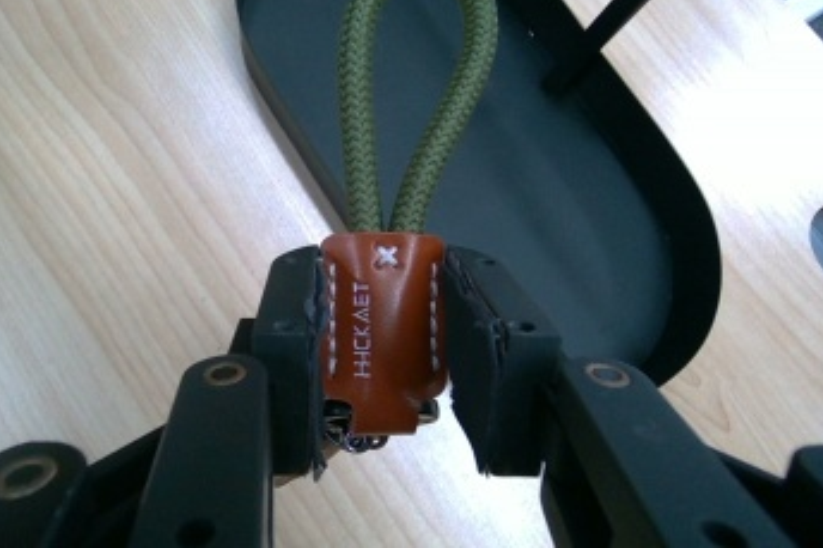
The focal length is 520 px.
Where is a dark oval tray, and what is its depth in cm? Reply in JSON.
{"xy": [570, 195], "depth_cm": 27.3}
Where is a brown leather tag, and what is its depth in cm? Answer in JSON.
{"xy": [383, 338], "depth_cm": 9.2}
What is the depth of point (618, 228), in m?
0.271
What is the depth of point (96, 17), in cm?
26.6
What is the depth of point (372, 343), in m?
0.092
